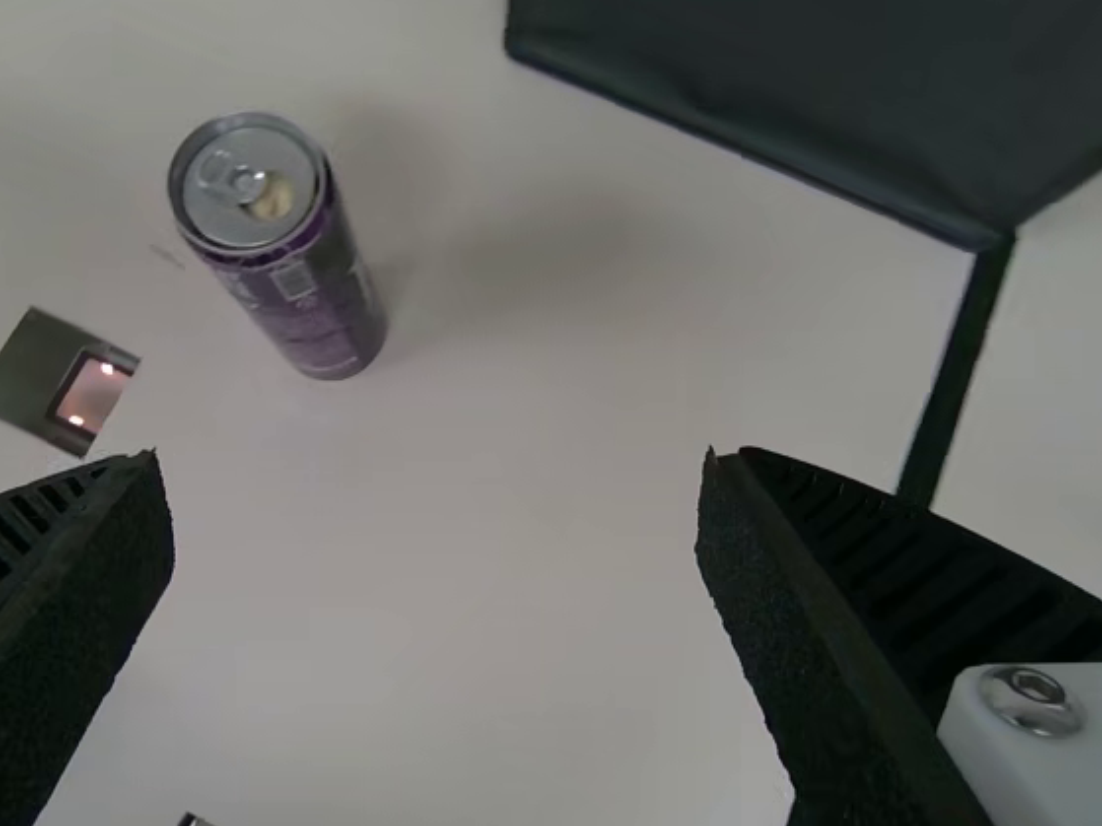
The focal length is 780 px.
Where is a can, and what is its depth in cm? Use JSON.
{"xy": [259, 211], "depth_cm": 26.0}
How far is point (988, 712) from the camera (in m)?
0.062
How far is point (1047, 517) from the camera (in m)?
0.388
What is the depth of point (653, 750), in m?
0.362
